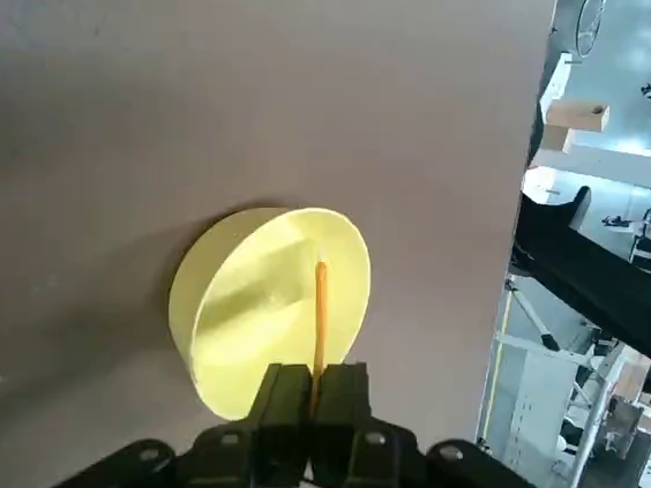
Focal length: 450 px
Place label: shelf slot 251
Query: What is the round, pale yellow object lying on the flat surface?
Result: It is a bowl.
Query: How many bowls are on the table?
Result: There is one bowl on the table.
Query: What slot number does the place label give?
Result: The label gives slot number 251.
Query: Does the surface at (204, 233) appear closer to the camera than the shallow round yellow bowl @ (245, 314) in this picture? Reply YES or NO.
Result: YES
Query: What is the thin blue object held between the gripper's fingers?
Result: It's orange, not blue.
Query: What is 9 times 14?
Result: It's 126.
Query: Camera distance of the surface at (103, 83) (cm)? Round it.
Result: 18 cm
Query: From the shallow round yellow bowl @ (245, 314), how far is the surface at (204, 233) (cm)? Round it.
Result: 6 cm
